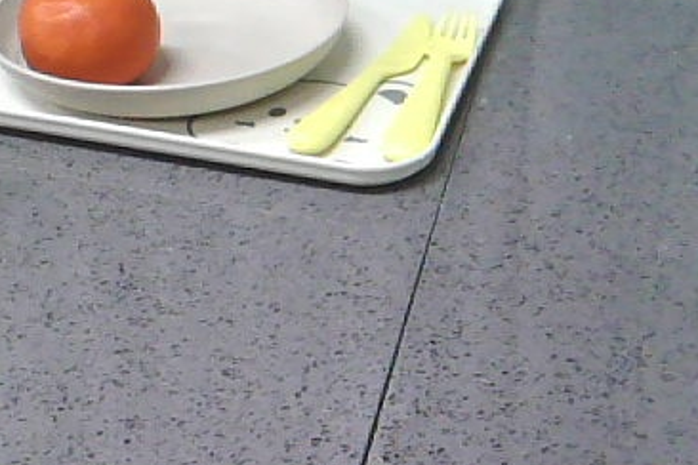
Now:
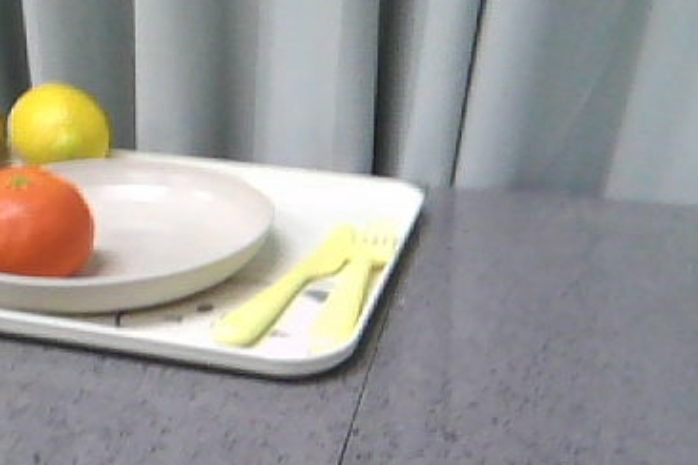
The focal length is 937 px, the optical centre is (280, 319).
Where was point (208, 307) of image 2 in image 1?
[281, 111]
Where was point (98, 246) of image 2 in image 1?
[164, 45]
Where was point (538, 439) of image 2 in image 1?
[623, 249]
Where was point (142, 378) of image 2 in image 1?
[218, 187]
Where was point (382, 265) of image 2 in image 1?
[463, 62]
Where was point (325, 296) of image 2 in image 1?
[402, 96]
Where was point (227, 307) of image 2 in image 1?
[301, 111]
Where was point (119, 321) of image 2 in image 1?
[190, 127]
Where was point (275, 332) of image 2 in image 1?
[351, 138]
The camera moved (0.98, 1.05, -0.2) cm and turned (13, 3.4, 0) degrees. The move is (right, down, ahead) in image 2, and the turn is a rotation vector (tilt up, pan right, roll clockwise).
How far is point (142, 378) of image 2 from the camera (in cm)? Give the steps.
Same point in image 1: (218, 187)
Lens distortion: small
With the camera's turn undone = (218, 187) rotated by (-13, -3.4, 0) degrees = (162, 401)
Shift in y = 401 - 378 = 23 px
Pixels from centre = 401 - 319 = 82 px
Depth = (focal length × move down - pixels from centre × move ahead) / shift = (937 × 1.05 - 82 × (-0.2)) / 23 = (983.85 - (-16.4)) / 23 = 1000.25 / 23 = 43.5 cm
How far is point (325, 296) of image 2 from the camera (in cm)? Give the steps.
Same point in image 1: (402, 96)
Lens distortion: small
With the camera's turn undone = (402, 96) rotated by (-13, -3.4, 0) degrees = (343, 313)
Shift in x = 343 - 325 = 18 px
Pixels from centre = 343 - 280 = 63 px
Depth = (focal length × move right - pixels from centre × move ahead) / shift = (937 × 0.98 - 63 × (-0.2)) / 18 = (918.26 - (-12.6)) / 18 = 930.86 / 18 = 51.7 cm
